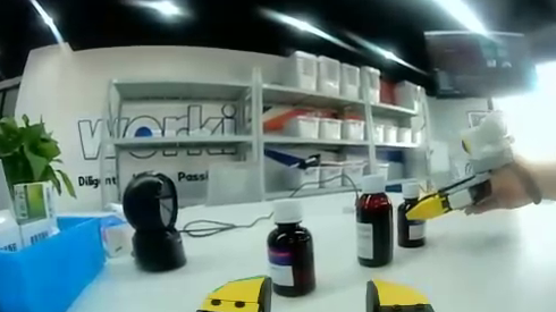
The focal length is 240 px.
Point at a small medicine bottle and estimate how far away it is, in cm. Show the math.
Pixel: (375, 211)
Opposite edges: (375, 175), (375, 266)
Size in the image = 266 - 175 = 91 px
Physical size ≈ 11.4 cm
Distance from the camera = focal length × physical size / size in the image = 240 × 11.4 / 91 = 30.1 cm
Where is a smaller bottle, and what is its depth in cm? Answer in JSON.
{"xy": [412, 230], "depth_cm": 33.9}
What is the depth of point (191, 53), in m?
2.198
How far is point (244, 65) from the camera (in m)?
2.517
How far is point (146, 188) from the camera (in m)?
0.249
